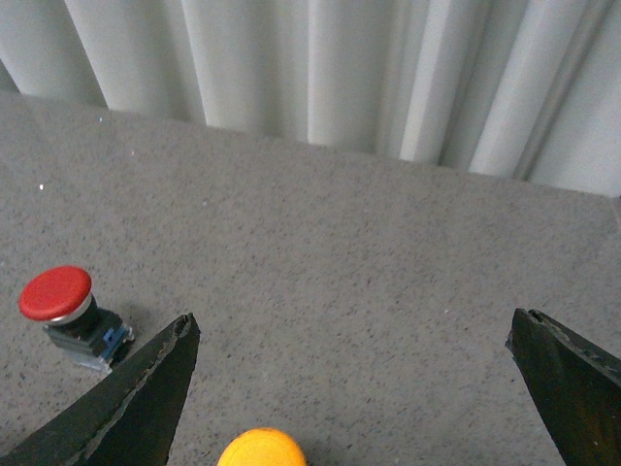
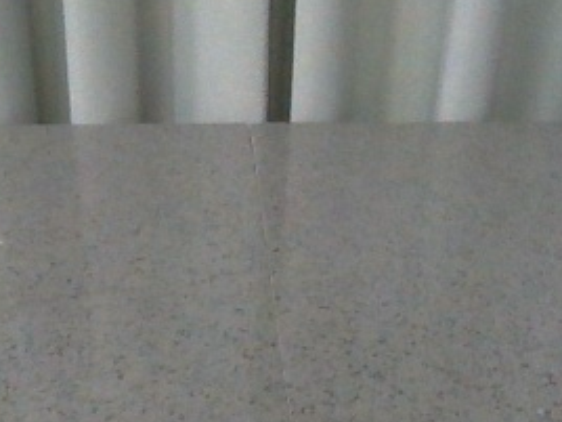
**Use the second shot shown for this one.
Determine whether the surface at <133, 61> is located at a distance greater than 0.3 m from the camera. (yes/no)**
Yes

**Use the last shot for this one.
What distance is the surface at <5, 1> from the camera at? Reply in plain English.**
The estimated depth of the surface at <5, 1> from the camera is 0.64 m.

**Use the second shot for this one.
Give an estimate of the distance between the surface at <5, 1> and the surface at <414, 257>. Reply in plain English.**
As the crow flies, the surface at <5, 1> to the surface at <414, 257> is 0.38 m.

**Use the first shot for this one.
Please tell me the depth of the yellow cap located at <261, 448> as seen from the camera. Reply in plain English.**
The yellow cap located at <261, 448> is at a depth of 0.17 m.

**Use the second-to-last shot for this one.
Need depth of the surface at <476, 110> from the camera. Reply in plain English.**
The camera is separated from the surface at <476, 110> by 0.42 m.

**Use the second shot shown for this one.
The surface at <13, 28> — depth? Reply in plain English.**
The surface at <13, 28> sits 0.65 m from the camera.

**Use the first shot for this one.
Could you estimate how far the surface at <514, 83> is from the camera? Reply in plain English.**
From the lens, the surface at <514, 83> is about 0.38 m away.

